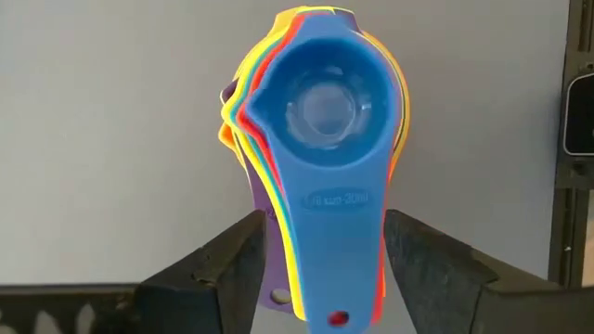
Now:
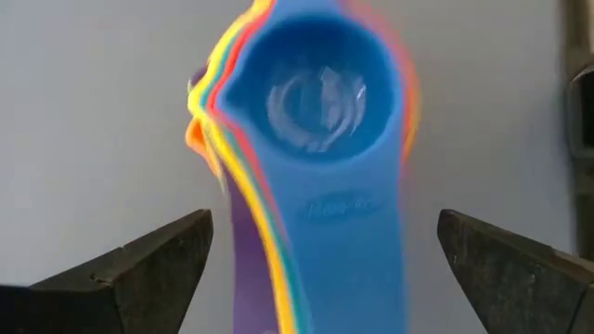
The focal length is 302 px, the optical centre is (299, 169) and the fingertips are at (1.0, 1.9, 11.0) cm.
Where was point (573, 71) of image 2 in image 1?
[570, 76]
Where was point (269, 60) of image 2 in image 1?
[289, 75]
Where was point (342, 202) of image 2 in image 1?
[339, 197]
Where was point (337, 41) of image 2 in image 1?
[344, 58]
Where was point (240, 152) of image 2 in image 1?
[262, 155]
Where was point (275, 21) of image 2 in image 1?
[293, 45]
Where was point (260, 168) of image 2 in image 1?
[276, 168]
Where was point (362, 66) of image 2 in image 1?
[361, 83]
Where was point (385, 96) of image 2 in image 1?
[379, 110]
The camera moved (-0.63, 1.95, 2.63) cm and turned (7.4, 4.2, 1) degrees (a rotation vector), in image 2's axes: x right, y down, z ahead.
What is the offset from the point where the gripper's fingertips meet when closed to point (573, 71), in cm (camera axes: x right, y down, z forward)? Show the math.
Match in image 1: (570, 76)
Lens distortion: small
Corrected for the turn = (570, 76) rotated by (-7.4, -4.2, -1) degrees = (524, 117)
Parallax in x = 524 - 573 = -49 px
Pixels from centre = 524 - 299 = 225 px
Depth = (focal length · move right - pixels from centre · move ahead) / parallax = (302 · (-0.63) - 225 · 2.63) / (-49) = (-190.26 - 591.75) / (-49) = -782.01 / (-49) = 16.0 cm
Right of the camera ≈ 14.7 cm
Down from the camera ≈ -5.3 cm
From the fingertips = (right, down, depth) - fingertips = (14.7, -5.3, 16.0) - (1.0, 1.9, 11.0) = (13.7, -7.2, 5.0) cm
Between the fingers? no
